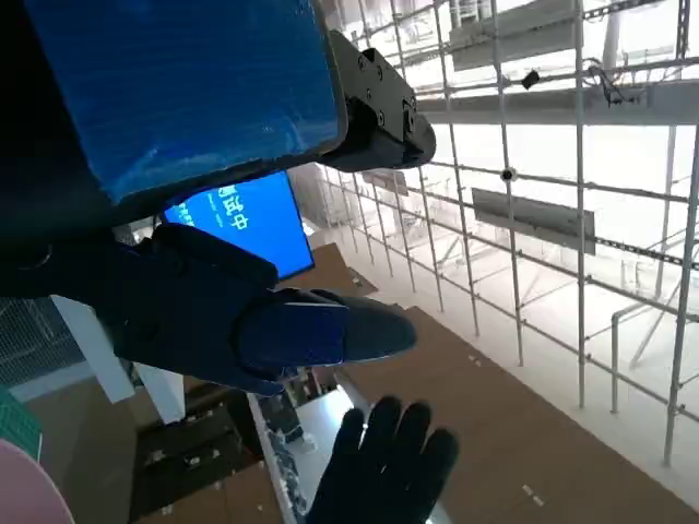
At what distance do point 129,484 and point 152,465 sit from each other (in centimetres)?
15.3

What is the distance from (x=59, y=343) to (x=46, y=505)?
42.70 inches

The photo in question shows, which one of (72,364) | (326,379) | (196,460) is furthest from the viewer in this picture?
(326,379)

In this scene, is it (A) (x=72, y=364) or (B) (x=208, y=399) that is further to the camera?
(B) (x=208, y=399)

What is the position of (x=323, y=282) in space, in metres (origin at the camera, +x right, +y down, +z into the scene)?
(-0.228, 0.164, 4.042)

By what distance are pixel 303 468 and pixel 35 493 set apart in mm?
2848

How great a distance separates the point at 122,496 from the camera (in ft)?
7.785

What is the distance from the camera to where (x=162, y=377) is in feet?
3.350

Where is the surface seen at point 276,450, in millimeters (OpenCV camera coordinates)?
(-484, 1262, 2899)

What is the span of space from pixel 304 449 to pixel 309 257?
2.162 meters

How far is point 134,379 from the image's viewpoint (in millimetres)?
1025

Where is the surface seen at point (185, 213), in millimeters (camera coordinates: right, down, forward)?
(-429, -135, 1125)

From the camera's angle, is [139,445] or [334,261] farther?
[334,261]

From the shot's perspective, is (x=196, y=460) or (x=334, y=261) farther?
(x=334, y=261)

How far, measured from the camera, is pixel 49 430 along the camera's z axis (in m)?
1.857

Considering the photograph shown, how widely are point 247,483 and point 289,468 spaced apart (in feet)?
1.357

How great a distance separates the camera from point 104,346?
3.110ft

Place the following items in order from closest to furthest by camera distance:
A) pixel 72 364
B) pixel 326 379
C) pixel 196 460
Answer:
1. pixel 72 364
2. pixel 196 460
3. pixel 326 379

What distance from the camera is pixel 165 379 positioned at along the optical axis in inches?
40.31

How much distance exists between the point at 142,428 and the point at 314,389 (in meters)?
1.340

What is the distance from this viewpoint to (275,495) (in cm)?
233.8

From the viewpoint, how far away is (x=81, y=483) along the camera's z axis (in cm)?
195.9

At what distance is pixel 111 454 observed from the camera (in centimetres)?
243.3
